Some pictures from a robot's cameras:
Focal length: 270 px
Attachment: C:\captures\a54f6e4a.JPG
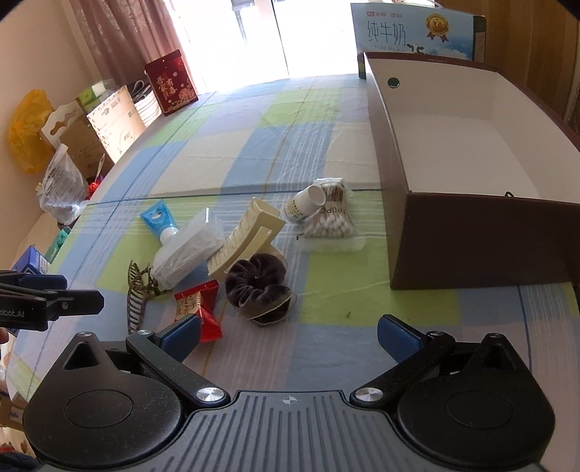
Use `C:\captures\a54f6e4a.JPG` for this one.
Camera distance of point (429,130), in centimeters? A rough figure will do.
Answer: 37 cm.
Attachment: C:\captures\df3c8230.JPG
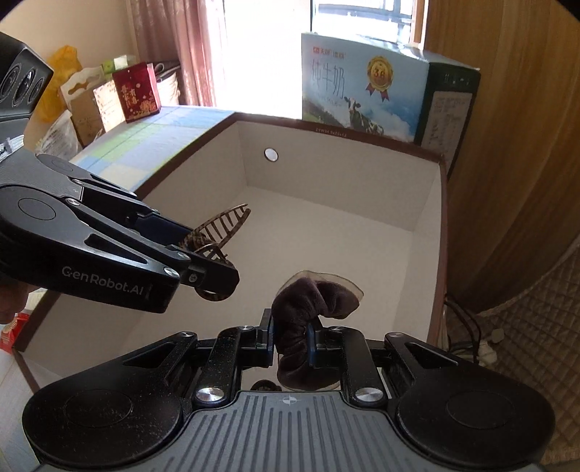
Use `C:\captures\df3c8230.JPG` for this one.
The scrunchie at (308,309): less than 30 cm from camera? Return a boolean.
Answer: True
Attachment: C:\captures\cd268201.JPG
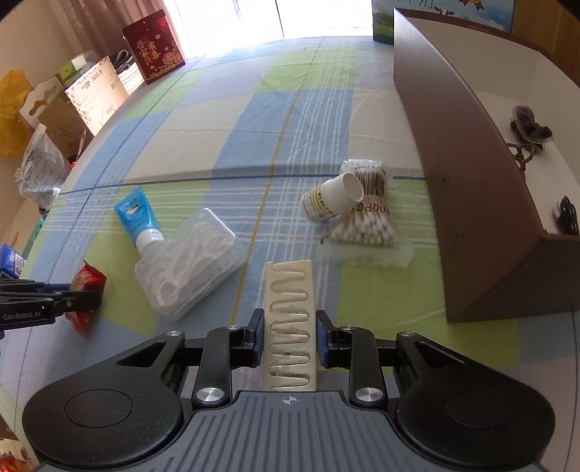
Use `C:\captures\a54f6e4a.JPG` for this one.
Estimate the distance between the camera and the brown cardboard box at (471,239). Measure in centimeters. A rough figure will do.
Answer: 16 cm.
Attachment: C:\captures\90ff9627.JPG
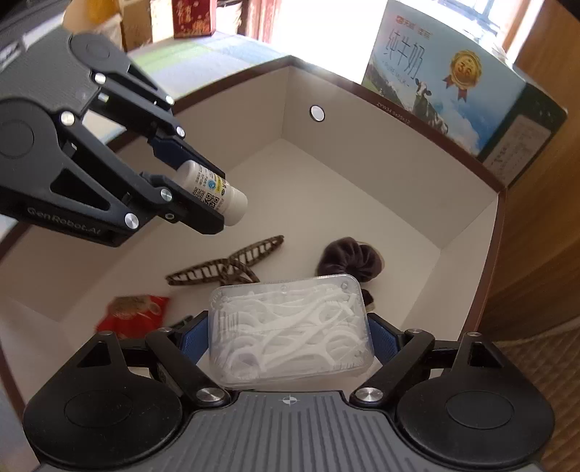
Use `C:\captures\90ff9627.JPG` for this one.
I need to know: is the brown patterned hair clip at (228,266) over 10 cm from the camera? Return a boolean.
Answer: True
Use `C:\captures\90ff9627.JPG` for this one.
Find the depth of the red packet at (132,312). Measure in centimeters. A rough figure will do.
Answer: 18 cm.
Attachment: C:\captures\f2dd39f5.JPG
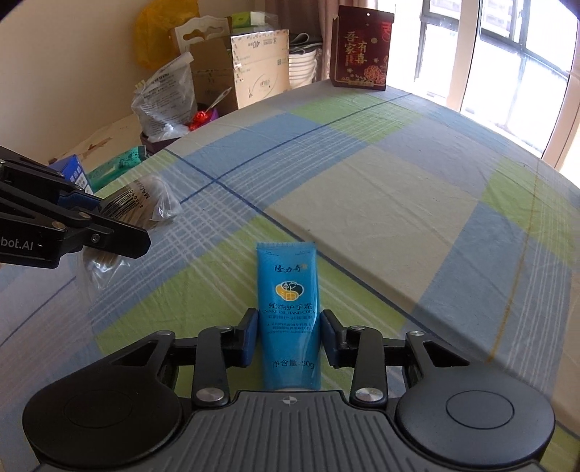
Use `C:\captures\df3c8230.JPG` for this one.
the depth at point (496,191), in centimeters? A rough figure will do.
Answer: 45 cm.
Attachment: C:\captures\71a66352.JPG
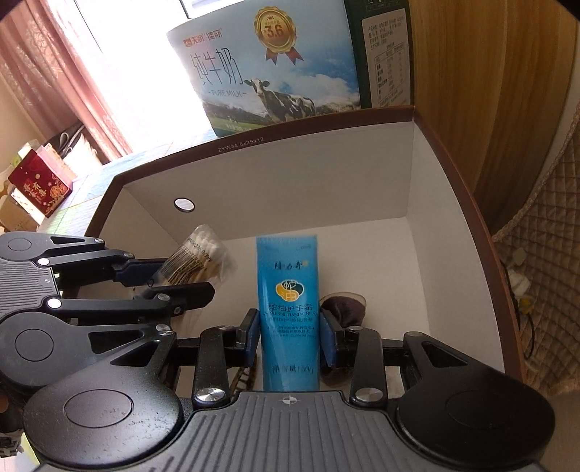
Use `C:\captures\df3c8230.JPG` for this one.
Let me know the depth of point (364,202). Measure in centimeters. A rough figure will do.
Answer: 32 cm.
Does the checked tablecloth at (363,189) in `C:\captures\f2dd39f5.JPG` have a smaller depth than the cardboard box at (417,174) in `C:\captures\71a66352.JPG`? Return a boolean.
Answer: False
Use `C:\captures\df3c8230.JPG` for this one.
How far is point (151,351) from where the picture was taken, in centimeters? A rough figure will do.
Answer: 7 cm.
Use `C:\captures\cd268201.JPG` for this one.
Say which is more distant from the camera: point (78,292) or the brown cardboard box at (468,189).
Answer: Point (78,292).
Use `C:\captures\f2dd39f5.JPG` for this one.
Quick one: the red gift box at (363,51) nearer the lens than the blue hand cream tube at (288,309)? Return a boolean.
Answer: False
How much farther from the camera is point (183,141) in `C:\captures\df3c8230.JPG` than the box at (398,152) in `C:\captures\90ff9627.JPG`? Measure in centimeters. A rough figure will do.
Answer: 28 cm.
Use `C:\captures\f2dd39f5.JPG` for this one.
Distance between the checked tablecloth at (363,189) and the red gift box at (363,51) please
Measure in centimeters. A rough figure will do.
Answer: 33 cm.
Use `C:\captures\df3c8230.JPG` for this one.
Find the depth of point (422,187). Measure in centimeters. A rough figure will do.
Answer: 27 cm.
